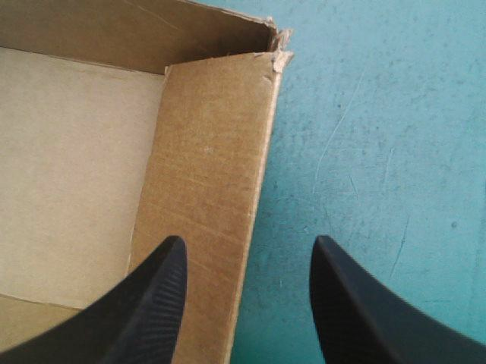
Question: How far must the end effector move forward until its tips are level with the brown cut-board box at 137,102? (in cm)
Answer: ~17.0 cm

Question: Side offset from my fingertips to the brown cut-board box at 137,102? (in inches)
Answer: left 3.1 in

